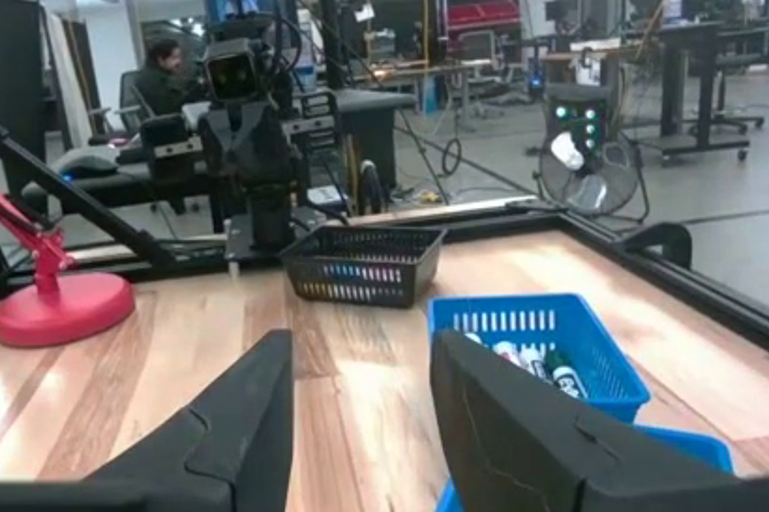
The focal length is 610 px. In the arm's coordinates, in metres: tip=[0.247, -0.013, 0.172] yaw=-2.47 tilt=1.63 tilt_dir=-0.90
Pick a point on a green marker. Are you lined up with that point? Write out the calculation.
Green marker: pixel (557, 364)
Where the gripper would land if lowered straight down: below the image
Gap right in the image: about 0.162 m
Gap up in the image: about 0.294 m
Image right, in the arm's axes = (cos(yaw), sin(yaw)) = (cos(-2.47), sin(-2.47)) = (-0.783, -0.622)
Image up, in the arm's axes = (-sin(yaw), cos(yaw)) = (0.622, -0.783)
Move = gap right * image right + gap up * image up = 0.162 * (-0.783, -0.622) + 0.294 * (0.622, -0.783) = (0.056, -0.331) m
New position = tip + move = (0.247, -0.013) + (0.056, -0.331) = (0.303, -0.344) m
Distance to move = sqrt(0.056^2 + (-0.331)^2) = 0.336 m
Lined up (within 0.02 m)? 0.336 >= 0.02, so no
